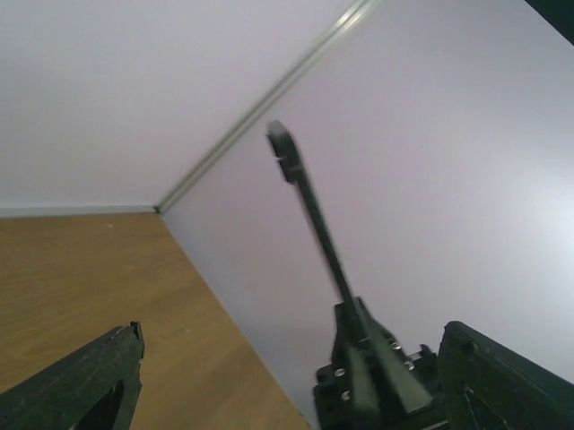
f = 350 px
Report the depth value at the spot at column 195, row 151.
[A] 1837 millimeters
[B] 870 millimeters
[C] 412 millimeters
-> [B] 870 millimeters
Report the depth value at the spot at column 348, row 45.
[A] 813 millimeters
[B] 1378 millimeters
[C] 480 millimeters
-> [A] 813 millimeters
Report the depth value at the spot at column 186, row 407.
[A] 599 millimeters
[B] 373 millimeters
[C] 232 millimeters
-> [A] 599 millimeters
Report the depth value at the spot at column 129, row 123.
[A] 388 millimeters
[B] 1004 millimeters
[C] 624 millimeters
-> [C] 624 millimeters
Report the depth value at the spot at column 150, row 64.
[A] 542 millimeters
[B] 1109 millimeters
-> [A] 542 millimeters
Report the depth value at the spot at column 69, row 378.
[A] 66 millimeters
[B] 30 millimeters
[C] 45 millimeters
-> [A] 66 millimeters
